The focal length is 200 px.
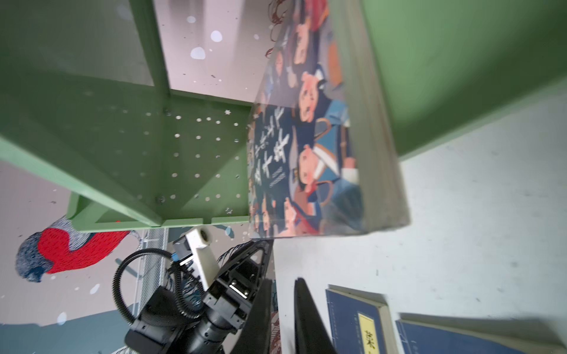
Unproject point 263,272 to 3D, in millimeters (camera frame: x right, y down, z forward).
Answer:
(-27, 128, 276)

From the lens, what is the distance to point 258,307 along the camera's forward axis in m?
0.074

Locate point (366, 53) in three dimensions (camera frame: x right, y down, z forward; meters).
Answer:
(0.045, -0.060, 0.106)

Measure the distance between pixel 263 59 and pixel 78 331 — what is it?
0.780m

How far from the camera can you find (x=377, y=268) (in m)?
0.263

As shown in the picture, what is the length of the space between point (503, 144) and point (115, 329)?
0.819m

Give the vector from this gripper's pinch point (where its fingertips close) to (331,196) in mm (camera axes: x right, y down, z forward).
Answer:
(27, -39, 12)

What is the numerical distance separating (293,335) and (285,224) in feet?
1.557

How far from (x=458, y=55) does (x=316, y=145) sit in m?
0.070

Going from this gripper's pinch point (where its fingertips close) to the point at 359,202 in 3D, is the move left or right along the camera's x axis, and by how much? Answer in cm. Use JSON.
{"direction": "right", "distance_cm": 3.5}

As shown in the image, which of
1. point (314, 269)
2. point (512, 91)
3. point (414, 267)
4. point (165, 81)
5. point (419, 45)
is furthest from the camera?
point (314, 269)

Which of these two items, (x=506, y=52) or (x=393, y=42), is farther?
(x=393, y=42)

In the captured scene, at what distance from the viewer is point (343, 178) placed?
0.317 feet

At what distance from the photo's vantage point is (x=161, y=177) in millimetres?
281

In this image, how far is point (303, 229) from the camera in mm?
135

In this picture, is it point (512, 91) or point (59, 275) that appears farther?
point (59, 275)

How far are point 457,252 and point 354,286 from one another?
0.161 m

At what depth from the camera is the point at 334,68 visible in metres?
0.104

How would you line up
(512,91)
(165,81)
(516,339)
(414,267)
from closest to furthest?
1. (512,91)
2. (516,339)
3. (414,267)
4. (165,81)

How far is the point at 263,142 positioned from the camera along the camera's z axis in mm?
236

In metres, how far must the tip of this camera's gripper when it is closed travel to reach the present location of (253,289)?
0.205

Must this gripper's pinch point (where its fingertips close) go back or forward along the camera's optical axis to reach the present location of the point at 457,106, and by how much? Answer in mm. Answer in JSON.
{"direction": "back", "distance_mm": 19}

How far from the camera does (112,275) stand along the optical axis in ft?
1.821

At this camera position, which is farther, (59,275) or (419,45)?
(59,275)

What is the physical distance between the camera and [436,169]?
19.8 cm

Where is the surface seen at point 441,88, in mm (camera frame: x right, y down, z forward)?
(64, -33, 81)

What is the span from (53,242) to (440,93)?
33.36 inches
